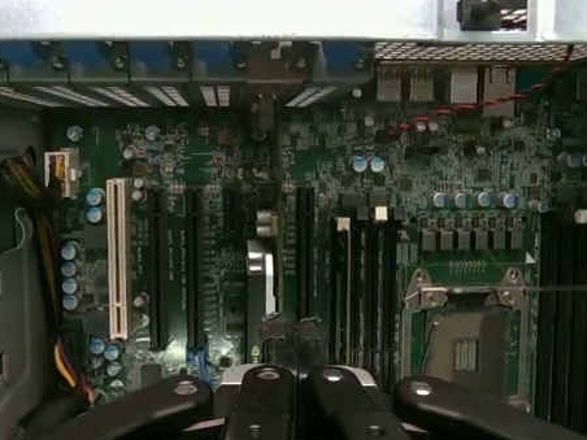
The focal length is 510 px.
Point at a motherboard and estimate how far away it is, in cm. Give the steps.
Position in the image: (357, 229)
Opposite edges: (60, 231), (541, 238)
Apparent size = √((541 - 60)² + (238 - 231)²) = 481 px
Real size ≈ 27.4 cm
Distance from the camera = focal length · real size / apparent size = 510 · 27.4 / 481 = 29.1 cm
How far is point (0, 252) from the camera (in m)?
0.226
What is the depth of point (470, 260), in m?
0.294
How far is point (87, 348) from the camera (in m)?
0.280
